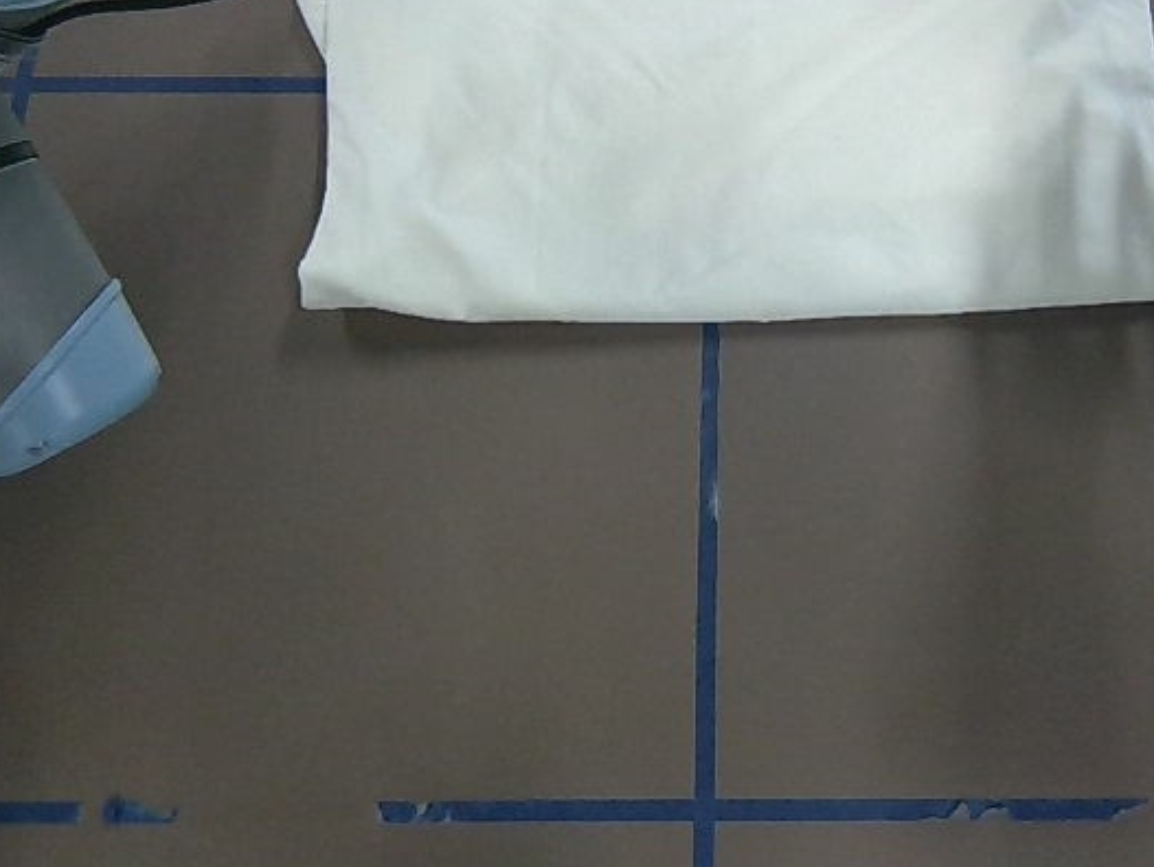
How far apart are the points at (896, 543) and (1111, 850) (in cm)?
18.1
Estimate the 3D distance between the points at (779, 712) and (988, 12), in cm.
41.0
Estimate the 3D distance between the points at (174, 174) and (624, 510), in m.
0.326
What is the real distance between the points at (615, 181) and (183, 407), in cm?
26.3
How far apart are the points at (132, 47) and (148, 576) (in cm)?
31.3
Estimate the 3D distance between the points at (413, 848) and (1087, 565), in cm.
36.9
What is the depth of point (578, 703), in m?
0.775
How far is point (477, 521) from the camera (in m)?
0.811
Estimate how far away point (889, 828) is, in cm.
76.0
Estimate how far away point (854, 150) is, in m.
0.863
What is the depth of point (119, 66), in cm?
89.8
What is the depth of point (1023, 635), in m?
0.791
